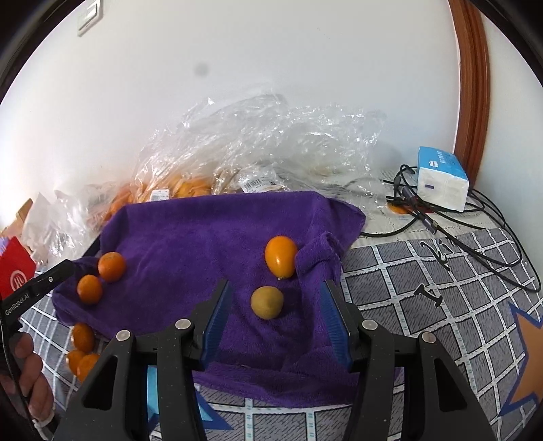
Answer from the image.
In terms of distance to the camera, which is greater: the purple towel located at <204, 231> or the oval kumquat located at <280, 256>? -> purple towel
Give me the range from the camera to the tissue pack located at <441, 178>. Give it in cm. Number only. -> 23.0
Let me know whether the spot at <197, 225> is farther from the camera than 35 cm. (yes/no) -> No.
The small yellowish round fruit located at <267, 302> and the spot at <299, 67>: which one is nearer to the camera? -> small yellowish round fruit located at <267, 302>
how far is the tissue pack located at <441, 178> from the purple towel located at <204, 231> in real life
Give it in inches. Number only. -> 13.8
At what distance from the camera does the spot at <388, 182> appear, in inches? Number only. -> 12.4
